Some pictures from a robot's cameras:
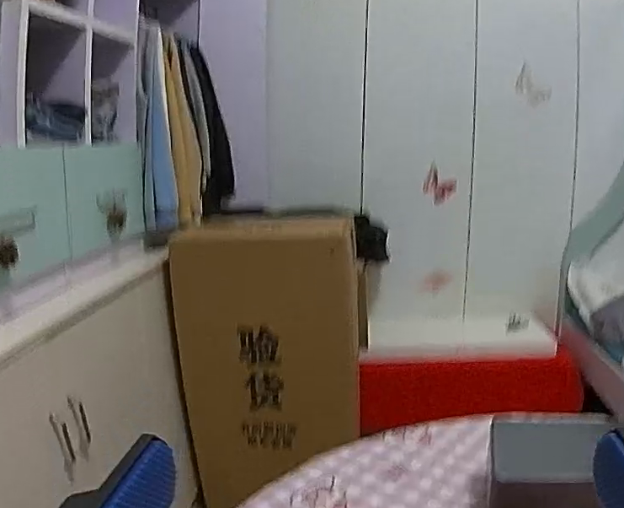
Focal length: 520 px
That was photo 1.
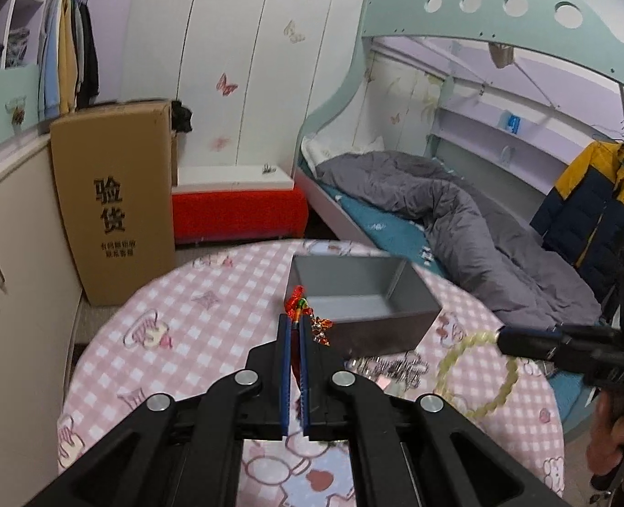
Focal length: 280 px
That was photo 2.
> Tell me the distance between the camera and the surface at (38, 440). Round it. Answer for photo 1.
Maybe 71cm.
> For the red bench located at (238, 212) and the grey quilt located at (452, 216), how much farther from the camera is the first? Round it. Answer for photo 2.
40cm more distance.
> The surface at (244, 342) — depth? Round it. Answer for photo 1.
The depth is 125cm.
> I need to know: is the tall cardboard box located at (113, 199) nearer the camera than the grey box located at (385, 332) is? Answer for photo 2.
no
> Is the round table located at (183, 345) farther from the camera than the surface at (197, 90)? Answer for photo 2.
no
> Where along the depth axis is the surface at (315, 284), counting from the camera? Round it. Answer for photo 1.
Roughly 120cm from the viewpoint.
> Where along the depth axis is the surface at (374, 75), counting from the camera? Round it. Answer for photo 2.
The depth is 162cm.
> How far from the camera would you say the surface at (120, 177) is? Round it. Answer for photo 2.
78cm or so.
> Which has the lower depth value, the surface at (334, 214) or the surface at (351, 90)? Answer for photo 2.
The surface at (334, 214) is the nearer one.
